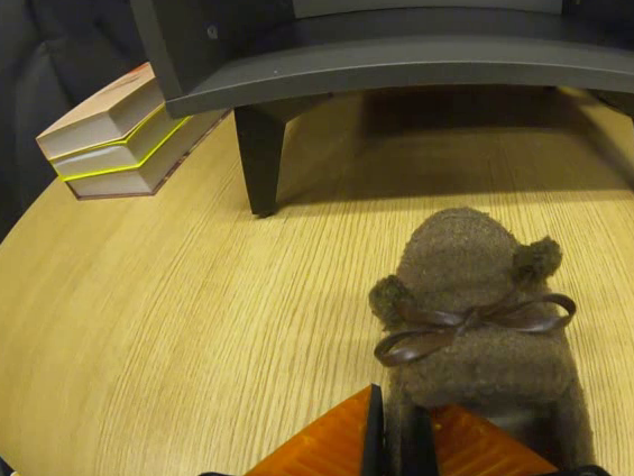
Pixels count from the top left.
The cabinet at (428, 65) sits one hundred sixty-two millimetres from the camera.
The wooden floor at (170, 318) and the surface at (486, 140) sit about three hundred eleven millimetres from each other.
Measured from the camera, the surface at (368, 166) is three hundred eight millimetres away.
